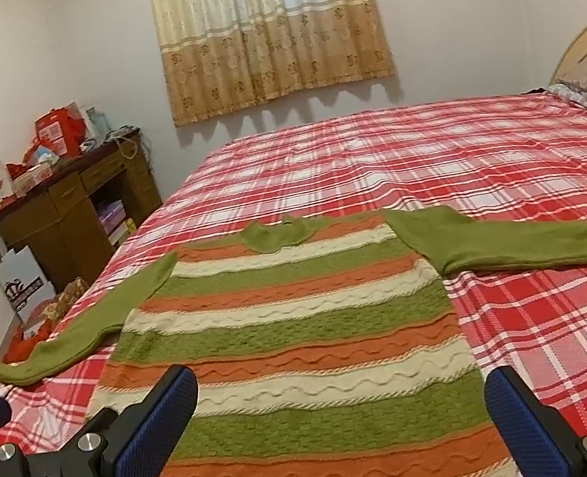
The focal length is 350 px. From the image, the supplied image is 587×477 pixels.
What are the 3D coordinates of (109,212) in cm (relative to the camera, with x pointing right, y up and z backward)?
(-117.0, 18.0, -198.4)

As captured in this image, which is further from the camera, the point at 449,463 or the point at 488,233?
the point at 488,233

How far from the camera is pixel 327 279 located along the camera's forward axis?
16.40 inches

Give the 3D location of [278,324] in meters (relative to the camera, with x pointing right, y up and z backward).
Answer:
(-0.017, -0.091, -0.362)

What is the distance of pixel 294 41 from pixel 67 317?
2.051m

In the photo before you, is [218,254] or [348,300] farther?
[218,254]

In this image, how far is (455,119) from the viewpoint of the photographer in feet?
3.374

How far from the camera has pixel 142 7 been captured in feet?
6.340

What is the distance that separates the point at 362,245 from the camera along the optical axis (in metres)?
0.461

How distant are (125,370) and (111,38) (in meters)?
2.657

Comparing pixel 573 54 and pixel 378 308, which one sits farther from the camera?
pixel 573 54

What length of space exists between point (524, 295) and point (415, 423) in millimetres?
188

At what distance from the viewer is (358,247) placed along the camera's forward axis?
1.501ft

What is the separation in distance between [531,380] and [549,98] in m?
1.561

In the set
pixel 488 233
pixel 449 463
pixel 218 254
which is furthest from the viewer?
pixel 218 254

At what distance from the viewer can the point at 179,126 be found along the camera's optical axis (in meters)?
2.363

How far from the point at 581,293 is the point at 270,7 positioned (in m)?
2.283

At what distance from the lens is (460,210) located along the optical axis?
494 mm

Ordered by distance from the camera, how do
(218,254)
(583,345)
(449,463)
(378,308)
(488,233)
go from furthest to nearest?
1. (218,254)
2. (488,233)
3. (378,308)
4. (583,345)
5. (449,463)

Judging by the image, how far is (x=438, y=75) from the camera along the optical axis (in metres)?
2.034

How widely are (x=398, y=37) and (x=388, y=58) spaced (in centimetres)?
18.8

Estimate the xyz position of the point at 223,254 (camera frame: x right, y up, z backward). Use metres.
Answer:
(-0.111, -0.023, -0.542)

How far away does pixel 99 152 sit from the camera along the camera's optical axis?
186.9 cm
